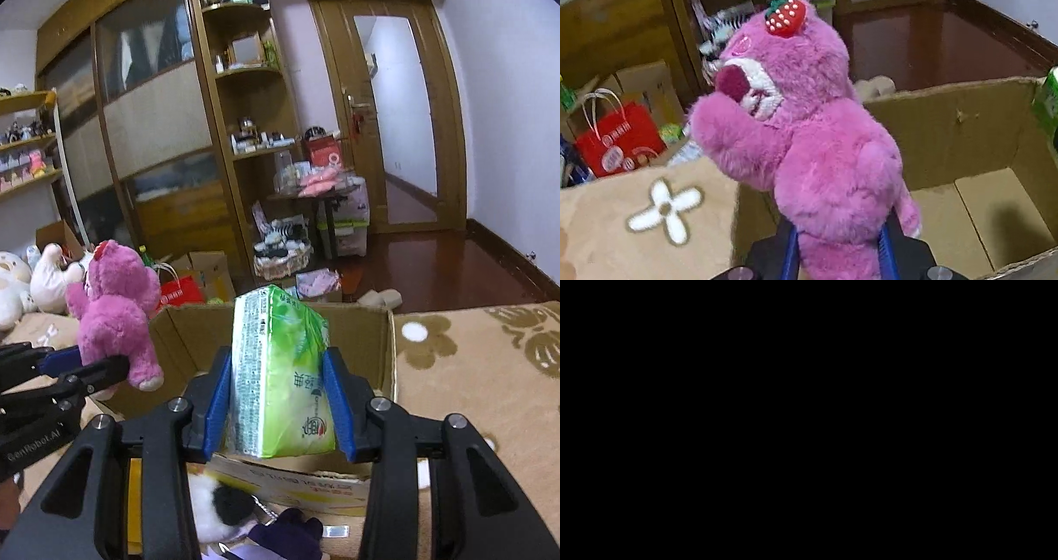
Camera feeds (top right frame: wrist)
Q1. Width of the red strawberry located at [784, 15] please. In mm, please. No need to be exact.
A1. 15 millimetres.

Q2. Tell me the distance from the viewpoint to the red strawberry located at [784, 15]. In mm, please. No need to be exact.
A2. 102 millimetres.

